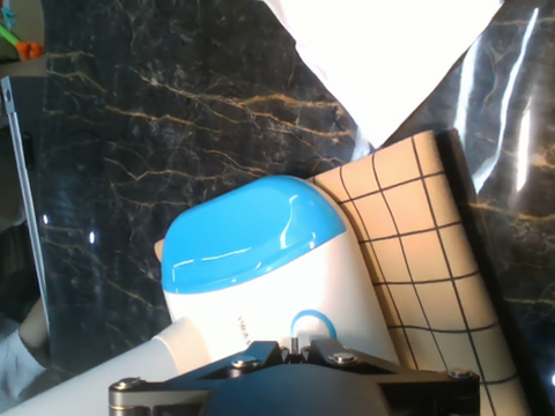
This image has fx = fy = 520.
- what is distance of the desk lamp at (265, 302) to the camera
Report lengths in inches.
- 11.1 inches.
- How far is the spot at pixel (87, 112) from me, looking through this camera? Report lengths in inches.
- Estimated at 16.7 inches.
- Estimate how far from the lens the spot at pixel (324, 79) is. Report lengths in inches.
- Its depth is about 10.7 inches.
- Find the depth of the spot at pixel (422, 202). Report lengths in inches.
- About 9.2 inches from the camera.
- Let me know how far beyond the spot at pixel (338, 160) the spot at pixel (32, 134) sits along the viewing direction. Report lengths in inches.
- 12.6 inches farther.
